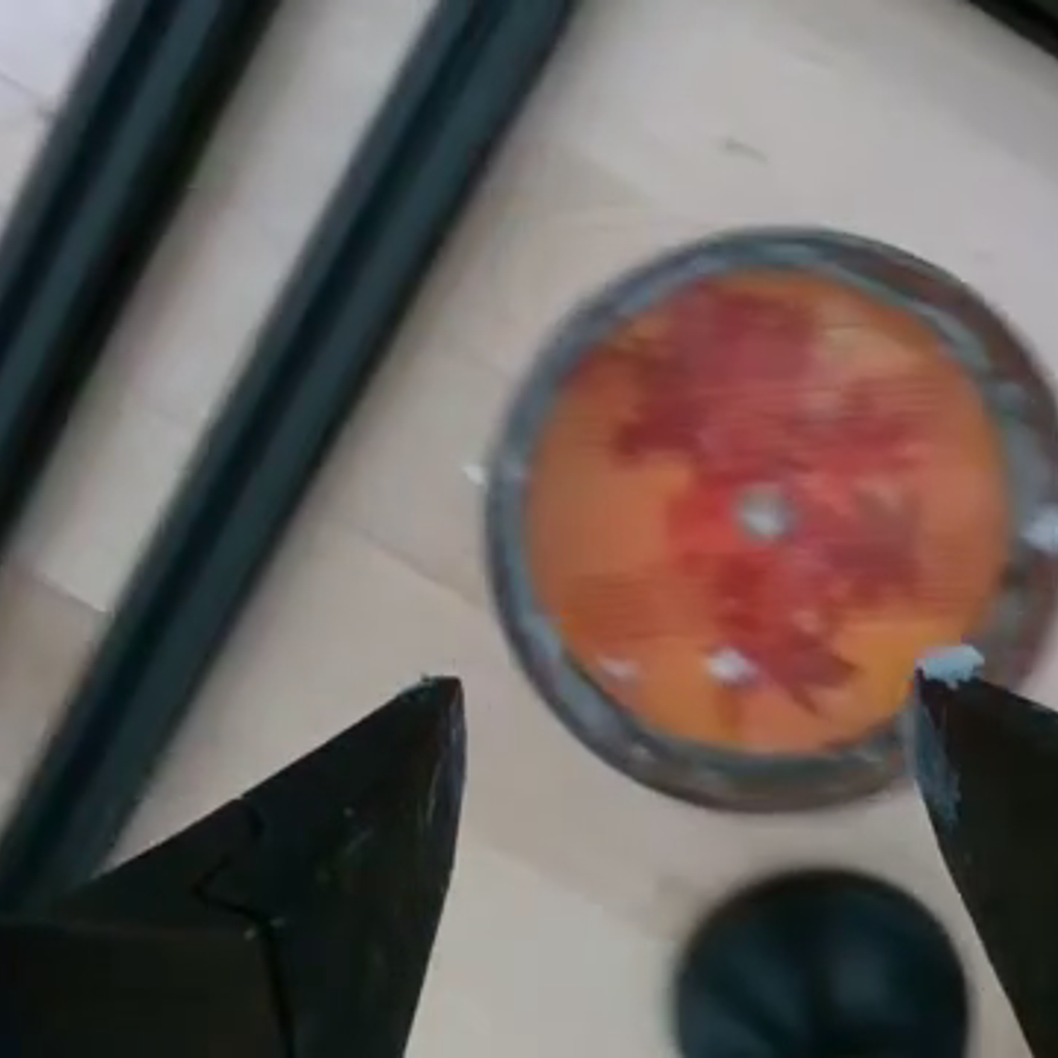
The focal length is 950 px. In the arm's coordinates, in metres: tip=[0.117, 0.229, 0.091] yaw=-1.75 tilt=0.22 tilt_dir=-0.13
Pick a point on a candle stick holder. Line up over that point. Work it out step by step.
Candle stick holder: at (821, 971)
Going straight down, the gripper lands at: (662, 632)
Error right in the picture ~ 0.040 m
Error up in the picture ~ -0.092 m
Picture right, in the arm's axes = (cos(yaw), sin(yaw)) = (cos(-1.75), sin(-1.75)) = (-0.178, -0.984)
Picture up, in the arm's axes = (-sin(yaw), cos(yaw)) = (0.984, -0.178)
Move = error right * picture right + error up * picture up = 0.040 * (-0.178, -0.984) + (-0.092) * (0.984, -0.178) = (-0.098, -0.023) m
New position = tip + move = (0.117, 0.229) + (-0.098, -0.023) = (0.019, 0.206) m
Length of the move = sqrt((-0.098)**2 + (-0.023)**2) = 0.101 m
Lined up before moving (within 0.02 m)? 0.101 >= 0.02, so no
